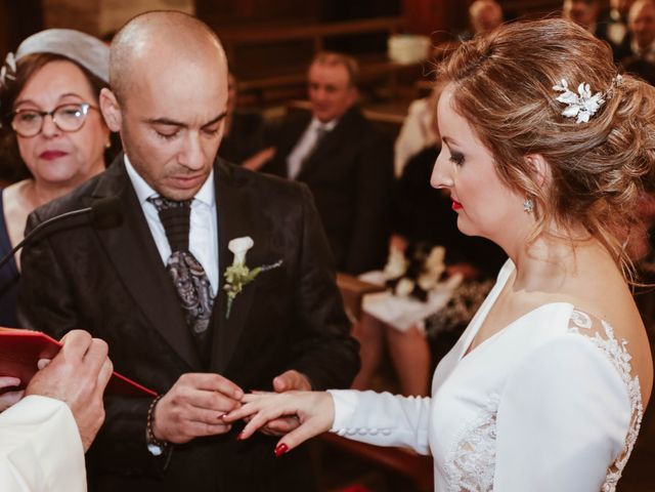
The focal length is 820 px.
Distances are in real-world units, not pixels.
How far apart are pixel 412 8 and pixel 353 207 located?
8246 mm

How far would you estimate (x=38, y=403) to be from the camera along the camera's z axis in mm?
1659

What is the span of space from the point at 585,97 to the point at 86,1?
20.3ft

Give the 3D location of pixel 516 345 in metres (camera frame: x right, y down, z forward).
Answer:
(0.36, 0.19, 1.58)

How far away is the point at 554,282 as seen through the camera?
5.34 feet

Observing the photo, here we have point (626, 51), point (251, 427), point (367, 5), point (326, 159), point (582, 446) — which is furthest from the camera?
point (367, 5)

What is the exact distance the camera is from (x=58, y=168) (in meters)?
2.52

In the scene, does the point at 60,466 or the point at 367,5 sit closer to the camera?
the point at 60,466

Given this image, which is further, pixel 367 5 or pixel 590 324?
pixel 367 5

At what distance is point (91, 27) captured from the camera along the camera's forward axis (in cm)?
694

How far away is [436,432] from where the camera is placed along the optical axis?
66.6 inches

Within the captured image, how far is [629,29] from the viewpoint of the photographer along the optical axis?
7.55 metres

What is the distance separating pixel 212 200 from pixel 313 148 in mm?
3376

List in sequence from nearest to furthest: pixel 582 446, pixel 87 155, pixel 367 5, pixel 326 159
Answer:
1. pixel 582 446
2. pixel 87 155
3. pixel 326 159
4. pixel 367 5

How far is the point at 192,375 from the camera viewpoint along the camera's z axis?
5.93 feet

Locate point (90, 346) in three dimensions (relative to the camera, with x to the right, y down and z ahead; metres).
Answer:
(-0.50, 0.21, 1.73)

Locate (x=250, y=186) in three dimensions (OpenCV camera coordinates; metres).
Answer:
(-0.21, -0.16, 2.18)

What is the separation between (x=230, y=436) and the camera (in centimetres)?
211

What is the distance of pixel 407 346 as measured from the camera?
4473 millimetres

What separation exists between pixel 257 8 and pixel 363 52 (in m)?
2.33

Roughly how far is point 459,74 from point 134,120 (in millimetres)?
805

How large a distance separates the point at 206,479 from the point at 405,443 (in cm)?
51

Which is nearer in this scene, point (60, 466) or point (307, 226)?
point (60, 466)
